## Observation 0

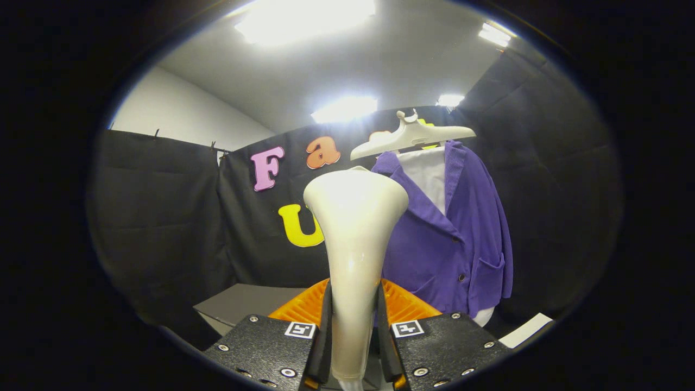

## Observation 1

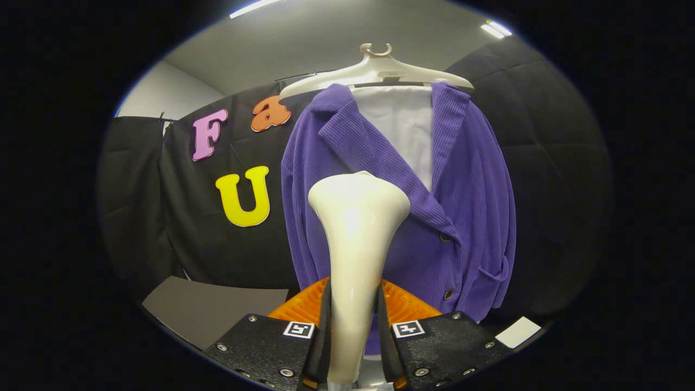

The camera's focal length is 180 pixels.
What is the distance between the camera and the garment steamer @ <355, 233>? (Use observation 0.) In camera coordinates, the garment steamer @ <355, 233> has a depth of 12.5 cm.
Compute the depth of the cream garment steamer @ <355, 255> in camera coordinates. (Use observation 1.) From the lens, the cream garment steamer @ <355, 255> is about 12.0 cm away.
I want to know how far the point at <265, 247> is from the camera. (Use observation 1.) Relative to the camera, the point at <265, 247> sits at a depth of 79.0 cm.
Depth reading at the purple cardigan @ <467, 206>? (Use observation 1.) From where the picture was taken, the purple cardigan @ <467, 206> is about 22.1 cm away.
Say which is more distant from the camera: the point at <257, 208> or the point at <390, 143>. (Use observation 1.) Looking at the point at <257, 208> and the point at <390, 143>, the one further back is the point at <257, 208>.
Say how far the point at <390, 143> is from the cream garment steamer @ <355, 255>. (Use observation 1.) The 3D distance between the point at <390, 143> and the cream garment steamer @ <355, 255> comes to 17.9 cm.
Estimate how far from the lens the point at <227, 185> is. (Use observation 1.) The camera is separated from the point at <227, 185> by 74.6 cm.
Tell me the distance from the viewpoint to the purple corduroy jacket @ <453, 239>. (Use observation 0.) The camera's distance to the purple corduroy jacket @ <453, 239> comes out to 37.3 cm.
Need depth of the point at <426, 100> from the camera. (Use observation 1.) Seen from the camera, the point at <426, 100> lies at a depth of 21.9 cm.
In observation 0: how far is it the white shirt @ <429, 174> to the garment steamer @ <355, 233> The Euclidean distance from the white shirt @ <429, 174> to the garment steamer @ <355, 233> measures 37.1 cm.
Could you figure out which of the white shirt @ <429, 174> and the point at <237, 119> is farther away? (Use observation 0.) Of the white shirt @ <429, 174> and the point at <237, 119>, the more distant from the viewpoint is the point at <237, 119>.
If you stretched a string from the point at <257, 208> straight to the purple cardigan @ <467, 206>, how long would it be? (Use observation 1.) The actual distance between the point at <257, 208> and the purple cardigan @ <467, 206> is close to 84.2 cm.
